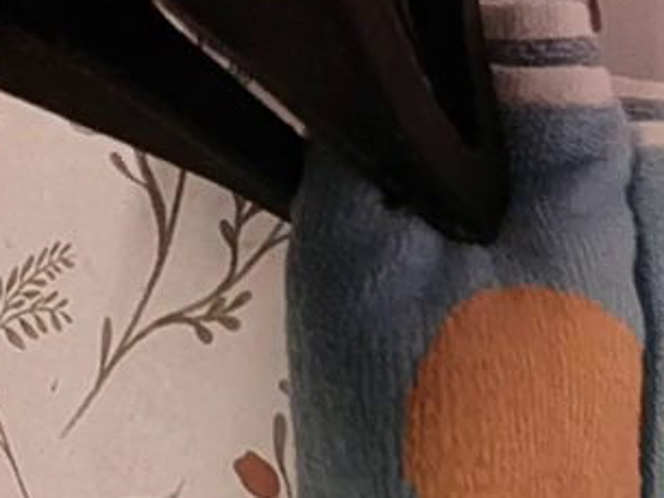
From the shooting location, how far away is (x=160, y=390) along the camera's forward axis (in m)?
0.15

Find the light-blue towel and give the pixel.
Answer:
[558,468]

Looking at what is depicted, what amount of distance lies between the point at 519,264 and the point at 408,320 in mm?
20

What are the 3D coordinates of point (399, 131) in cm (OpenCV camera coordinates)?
(0.8, -1.4, 8.8)

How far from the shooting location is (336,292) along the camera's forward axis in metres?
0.10

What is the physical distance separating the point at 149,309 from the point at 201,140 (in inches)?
2.49

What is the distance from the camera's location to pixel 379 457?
0.09 m

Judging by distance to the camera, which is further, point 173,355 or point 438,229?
point 173,355

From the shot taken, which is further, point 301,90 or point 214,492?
point 214,492

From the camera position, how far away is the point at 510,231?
11.0cm

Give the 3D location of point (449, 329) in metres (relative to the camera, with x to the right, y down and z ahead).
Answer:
(0.015, 0.011, 0.096)

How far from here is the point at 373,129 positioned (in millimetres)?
88

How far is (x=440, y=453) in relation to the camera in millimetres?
89

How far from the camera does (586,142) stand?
0.387ft

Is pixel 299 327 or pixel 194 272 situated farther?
pixel 194 272

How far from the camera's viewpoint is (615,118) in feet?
0.40

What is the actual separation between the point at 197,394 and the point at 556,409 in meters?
0.08

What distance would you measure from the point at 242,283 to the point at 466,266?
5.9cm
